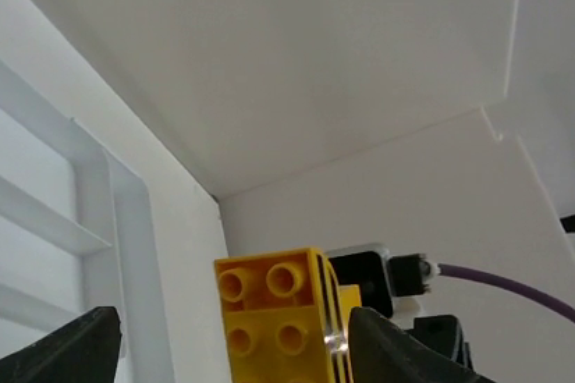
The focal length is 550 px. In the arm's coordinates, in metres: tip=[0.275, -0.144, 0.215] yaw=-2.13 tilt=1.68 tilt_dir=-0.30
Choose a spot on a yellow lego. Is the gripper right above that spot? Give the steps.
Yellow lego: pixel (284, 314)
Going straight down, the gripper lands at: (240, 317)
Gap right in the picture ≈ 0.001 m
Gap up in the picture ≈ -0.004 m
Picture right, in the arm's axes = (cos(yaw), sin(yaw)) = (cos(-2.13), sin(-2.13)) = (-0.531, -0.848)
Picture up, in the arm's axes = (-sin(yaw), cos(yaw)) = (0.848, -0.531)
Move = gap right × picture right + gap up × picture up = 0.001 × (-0.531, -0.848) + (-0.004) × (0.848, -0.531) = (-0.004, 0.001) m
New position = tip + move = (0.275, -0.144) + (-0.004, 0.001) = (0.271, -0.143) m
Length of the move = √((-0.004)² + 0.001²) = 0.004 m
Lined up (within 0.02 m)? 0.004 < 0.02, so yes
